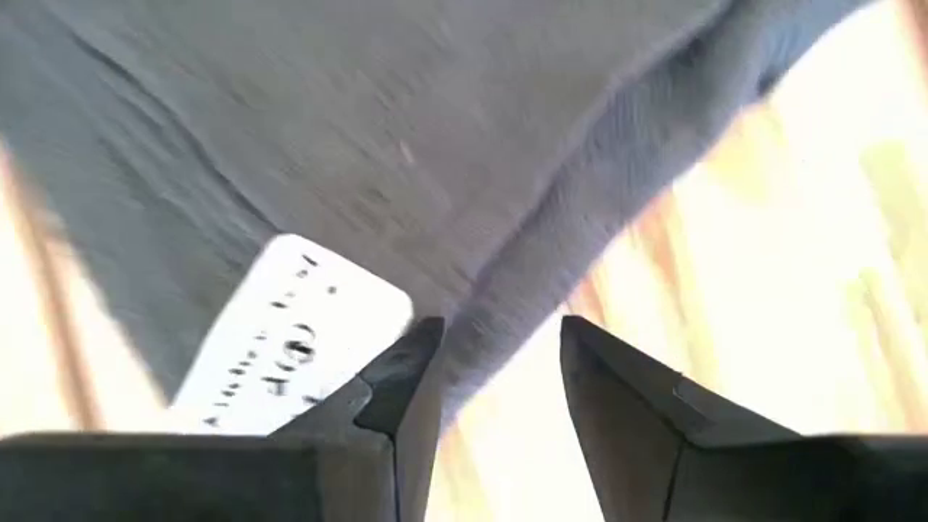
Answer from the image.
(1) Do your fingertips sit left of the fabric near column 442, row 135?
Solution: Nope.
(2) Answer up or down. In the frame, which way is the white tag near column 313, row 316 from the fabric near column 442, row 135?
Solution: Down.
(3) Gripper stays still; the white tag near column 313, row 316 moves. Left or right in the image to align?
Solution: Right.
